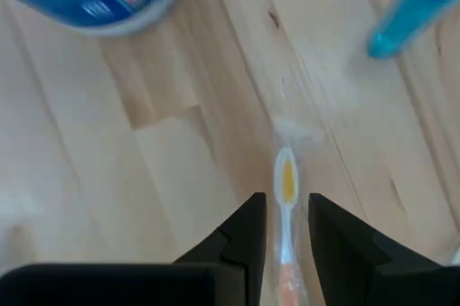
Operator: Would the NumPy slice img[:, img.shape[1] // 2:] include the blue bottle seen at 418,7?
Robot: yes
Operator: Placing cropped thumbnails of the blue bottle seen at 418,7 and the toothbrush seen at 286,188 side by side in their original left-to-right order, which would be at the right end, the toothbrush seen at 286,188 or the blue bottle seen at 418,7?
Robot: the blue bottle
Operator: If the robot collected items in top-down order as shown in the photo, which of the blue bottle seen at 418,7 or the toothbrush seen at 286,188 would be collected later?
Robot: the toothbrush
